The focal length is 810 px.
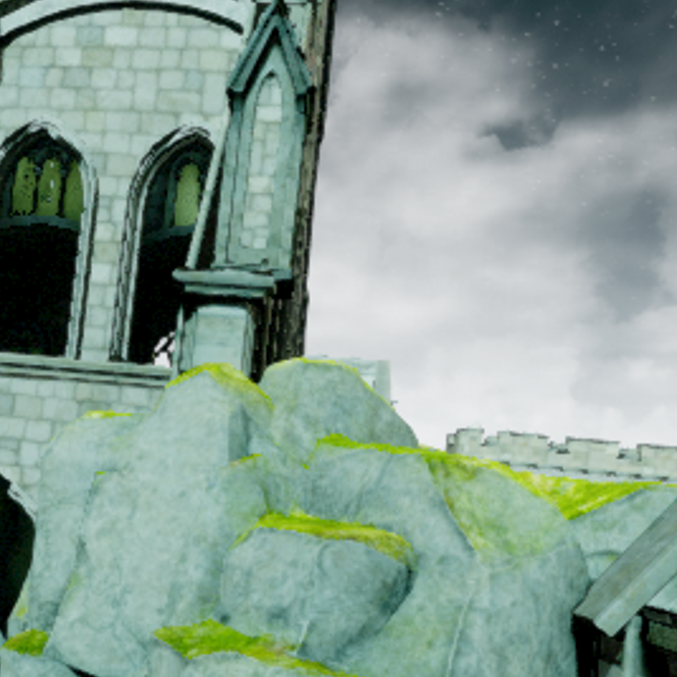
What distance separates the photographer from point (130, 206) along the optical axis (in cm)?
1515

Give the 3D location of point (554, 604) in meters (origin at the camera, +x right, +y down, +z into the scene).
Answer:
(1.85, 2.40, 7.45)

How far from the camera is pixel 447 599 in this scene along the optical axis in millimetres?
7147

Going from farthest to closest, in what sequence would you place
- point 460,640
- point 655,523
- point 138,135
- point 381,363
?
point 381,363 > point 138,135 > point 655,523 > point 460,640

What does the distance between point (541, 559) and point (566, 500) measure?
165 centimetres

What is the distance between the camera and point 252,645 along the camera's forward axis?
6.90 metres

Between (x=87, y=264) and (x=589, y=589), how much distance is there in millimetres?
10544

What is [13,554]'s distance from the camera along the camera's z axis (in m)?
26.1

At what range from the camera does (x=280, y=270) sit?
10106mm

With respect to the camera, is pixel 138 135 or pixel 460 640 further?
pixel 138 135

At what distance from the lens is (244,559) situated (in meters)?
7.61

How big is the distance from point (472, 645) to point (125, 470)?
13.4 ft

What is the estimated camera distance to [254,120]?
10.6 metres

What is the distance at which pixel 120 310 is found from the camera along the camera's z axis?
14724 millimetres

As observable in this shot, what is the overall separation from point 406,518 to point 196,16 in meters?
11.9

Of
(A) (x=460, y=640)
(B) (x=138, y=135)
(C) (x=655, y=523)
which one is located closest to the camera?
(A) (x=460, y=640)

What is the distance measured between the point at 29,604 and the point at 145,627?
191 cm

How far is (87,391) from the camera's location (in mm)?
14198

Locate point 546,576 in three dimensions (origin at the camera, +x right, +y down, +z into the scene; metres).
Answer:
(1.78, 2.15, 7.45)

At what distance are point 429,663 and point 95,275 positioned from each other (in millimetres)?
10495

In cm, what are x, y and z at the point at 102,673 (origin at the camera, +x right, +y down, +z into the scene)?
(-249, 357, 793)
